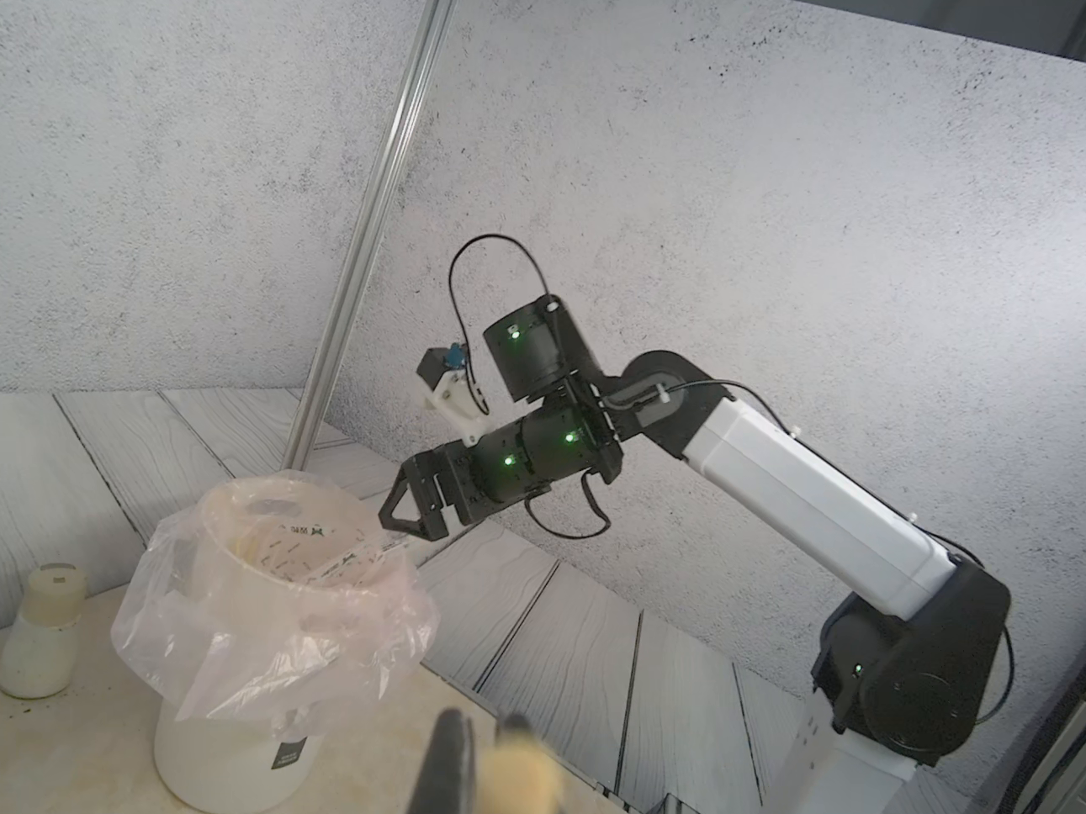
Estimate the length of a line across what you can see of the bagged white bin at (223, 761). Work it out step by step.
True span ≈ 20.8 cm
Opposite edges: (153, 535), (346, 722)
Span in the image = √((346 − 153)² + (722 − 535)²) = 269 px
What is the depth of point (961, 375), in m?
0.615
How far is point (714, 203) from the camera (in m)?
0.700
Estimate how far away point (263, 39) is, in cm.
62.5
